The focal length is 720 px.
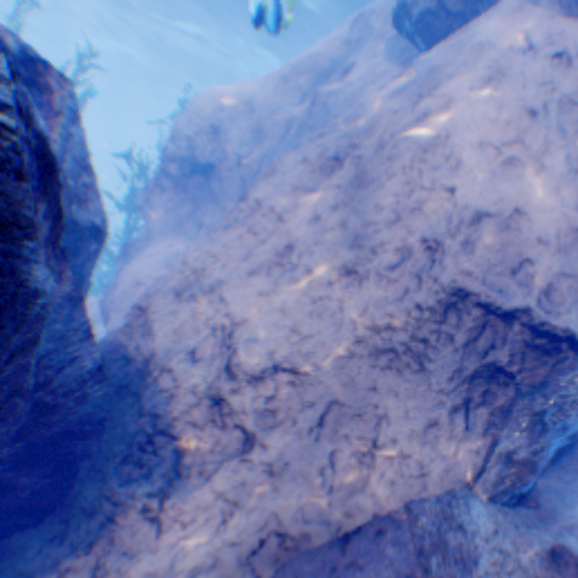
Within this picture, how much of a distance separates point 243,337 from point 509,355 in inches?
83.3

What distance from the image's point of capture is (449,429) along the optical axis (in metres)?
5.32

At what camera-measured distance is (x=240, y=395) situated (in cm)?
564

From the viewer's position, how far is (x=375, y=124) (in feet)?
23.3

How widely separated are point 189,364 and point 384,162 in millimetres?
2469

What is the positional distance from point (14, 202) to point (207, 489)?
310 cm

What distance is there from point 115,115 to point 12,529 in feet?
219

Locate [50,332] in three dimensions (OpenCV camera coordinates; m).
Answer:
(-1.45, 0.32, 5.05)

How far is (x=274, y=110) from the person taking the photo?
499 inches

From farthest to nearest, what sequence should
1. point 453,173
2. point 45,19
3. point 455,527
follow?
point 45,19 > point 453,173 > point 455,527

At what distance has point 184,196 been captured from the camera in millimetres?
13161

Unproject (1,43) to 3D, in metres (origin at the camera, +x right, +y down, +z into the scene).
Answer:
(-0.89, -0.77, 2.76)

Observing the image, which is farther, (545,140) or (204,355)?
(545,140)

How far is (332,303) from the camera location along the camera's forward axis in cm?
589

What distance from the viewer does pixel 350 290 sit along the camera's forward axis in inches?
233

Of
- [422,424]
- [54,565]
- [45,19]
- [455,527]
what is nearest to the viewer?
[455,527]

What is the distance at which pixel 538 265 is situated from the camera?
18.8 ft

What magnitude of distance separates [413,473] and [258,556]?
48.6 inches

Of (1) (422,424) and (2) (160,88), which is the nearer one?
(1) (422,424)

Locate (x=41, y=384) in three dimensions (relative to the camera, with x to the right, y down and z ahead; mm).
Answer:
(-1551, 668, 5159)

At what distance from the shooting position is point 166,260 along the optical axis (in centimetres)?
1190

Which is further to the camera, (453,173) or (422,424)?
(453,173)

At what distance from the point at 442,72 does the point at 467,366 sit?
3.24 metres
